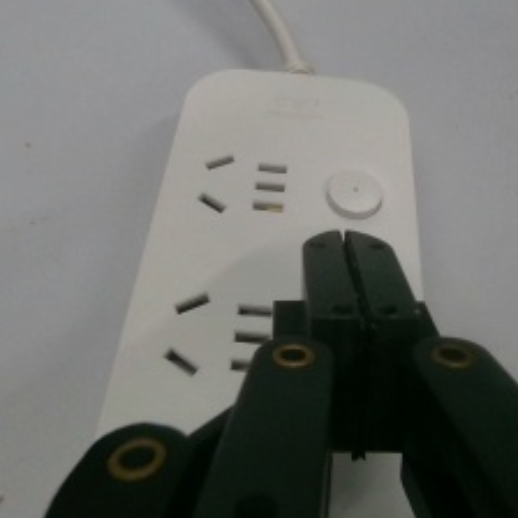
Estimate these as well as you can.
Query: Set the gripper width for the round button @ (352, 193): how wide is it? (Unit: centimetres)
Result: 1.5 centimetres.
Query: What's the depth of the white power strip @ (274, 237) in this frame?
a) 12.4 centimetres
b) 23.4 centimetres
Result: a)
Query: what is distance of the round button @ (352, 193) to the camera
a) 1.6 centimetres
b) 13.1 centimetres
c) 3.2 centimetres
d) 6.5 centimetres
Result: b)
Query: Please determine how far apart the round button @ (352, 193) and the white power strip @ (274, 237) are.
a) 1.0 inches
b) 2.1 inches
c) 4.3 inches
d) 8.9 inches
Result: a)
